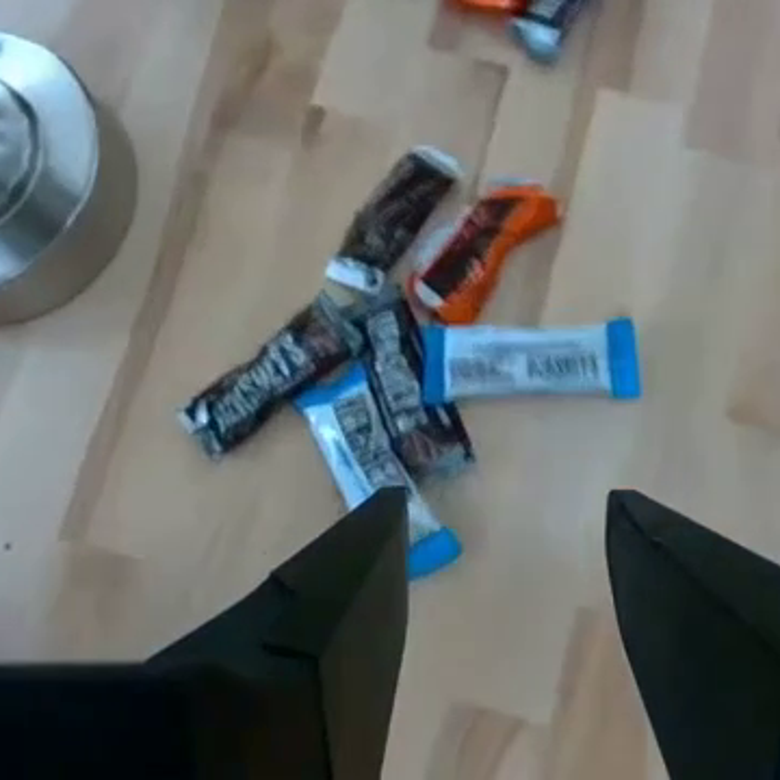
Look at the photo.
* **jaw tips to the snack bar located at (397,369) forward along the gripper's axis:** 186 millimeters.
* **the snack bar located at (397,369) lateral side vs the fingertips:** Left.
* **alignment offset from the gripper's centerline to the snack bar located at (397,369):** 31 millimeters to the left, 35 millimeters down.
